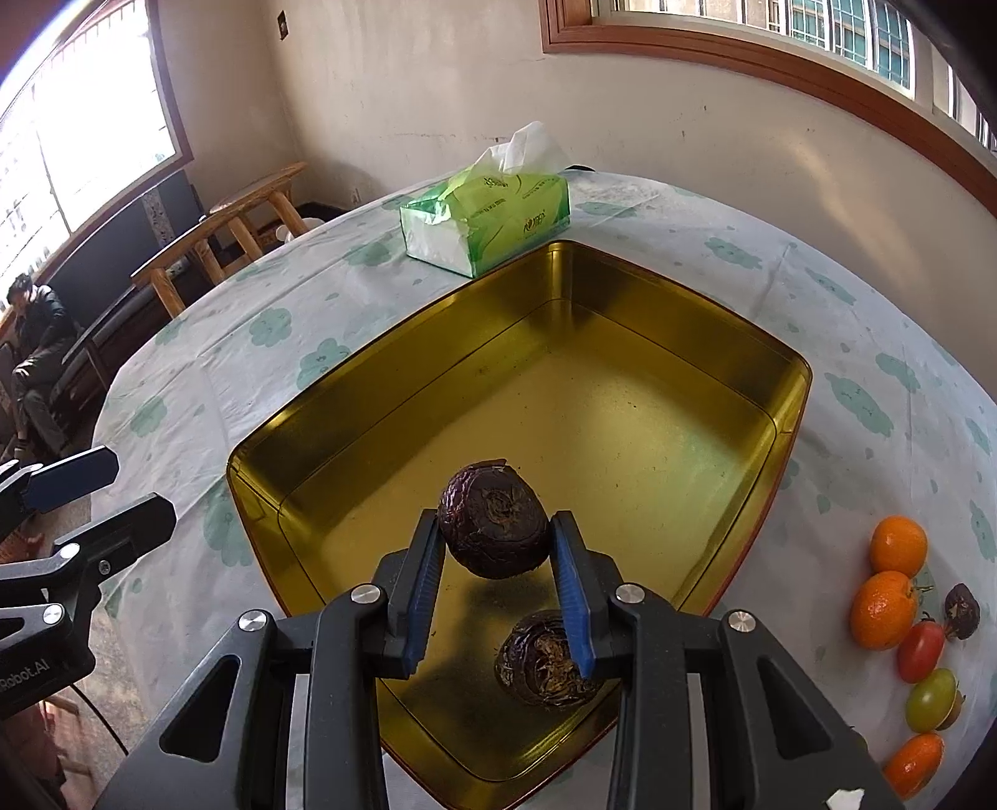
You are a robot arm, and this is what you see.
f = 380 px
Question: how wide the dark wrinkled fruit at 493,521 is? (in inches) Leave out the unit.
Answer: 1.2

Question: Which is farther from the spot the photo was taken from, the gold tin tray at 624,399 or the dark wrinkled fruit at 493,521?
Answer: gold tin tray

